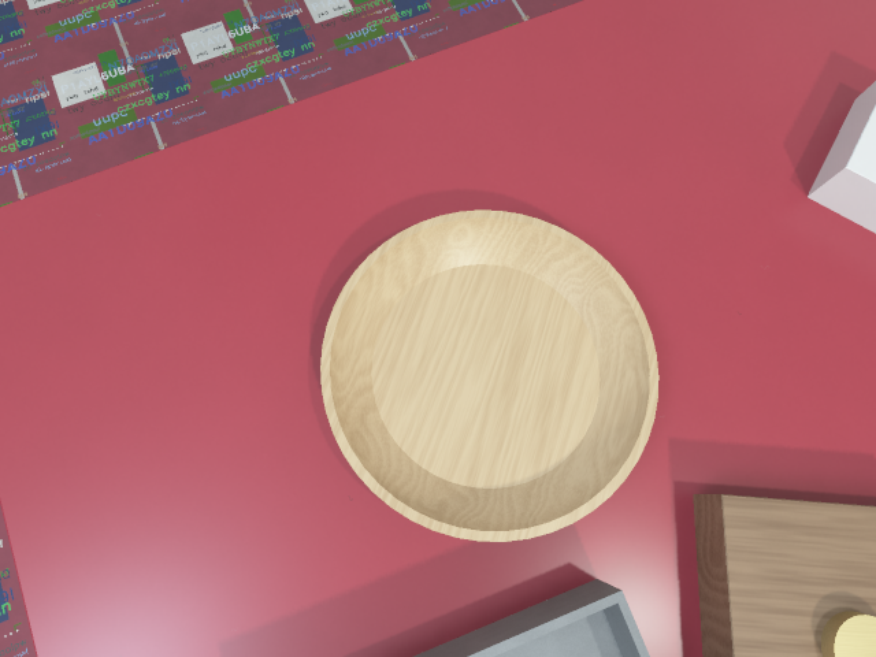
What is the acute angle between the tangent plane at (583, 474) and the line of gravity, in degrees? 47
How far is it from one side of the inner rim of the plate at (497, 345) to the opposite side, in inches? 6.6
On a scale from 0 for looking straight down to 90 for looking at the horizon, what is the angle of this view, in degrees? 17
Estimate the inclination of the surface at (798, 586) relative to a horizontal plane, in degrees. 0
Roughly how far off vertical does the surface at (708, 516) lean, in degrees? 0
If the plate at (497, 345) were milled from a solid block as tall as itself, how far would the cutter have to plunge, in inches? 0.8
